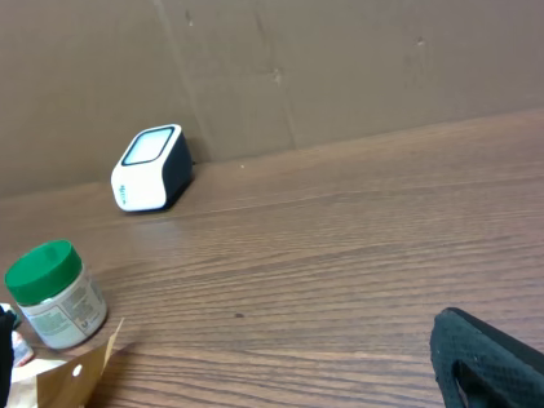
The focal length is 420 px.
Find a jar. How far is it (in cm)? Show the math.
Position in the image: (53, 289)
Edges: (31, 252), (84, 339)
Apparent size = sqrt((84 - 31)**2 + (339 - 252)**2) = 102 px
True size ~ 9.8 cm
Depth = focal length * true size / apparent size = 420 * 9.8 / 102 = 40.4 cm
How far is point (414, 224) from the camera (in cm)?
39.7
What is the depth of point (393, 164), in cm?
50.8
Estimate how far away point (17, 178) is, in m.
0.92
